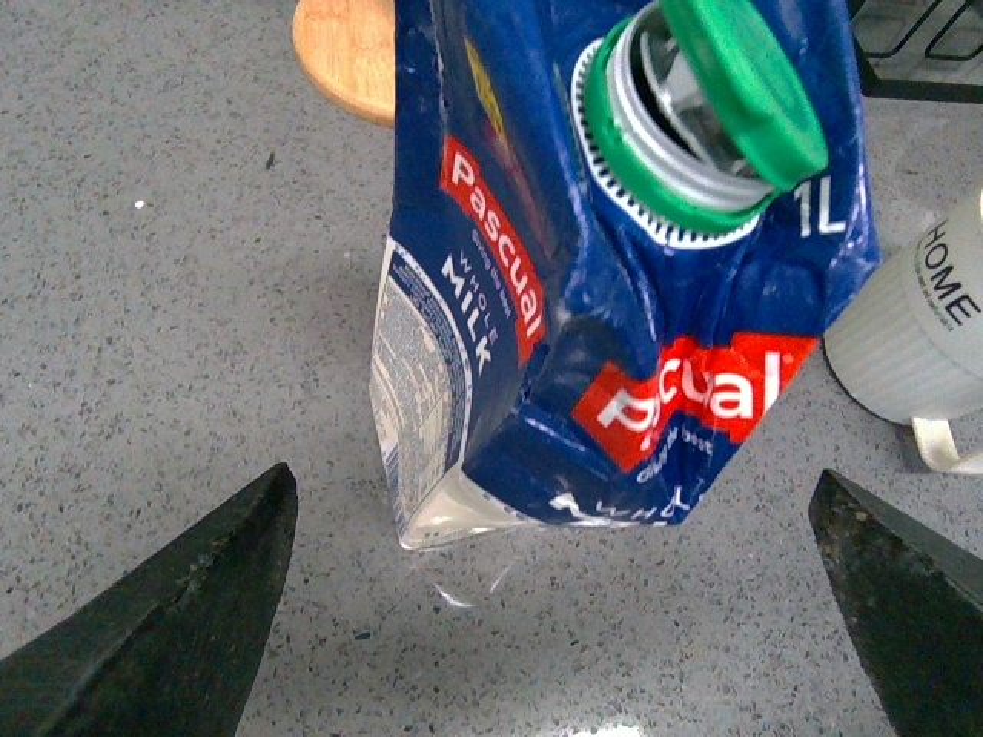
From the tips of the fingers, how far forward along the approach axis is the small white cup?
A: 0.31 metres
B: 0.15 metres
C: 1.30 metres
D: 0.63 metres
B: 0.15 metres
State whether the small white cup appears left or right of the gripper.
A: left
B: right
B: right
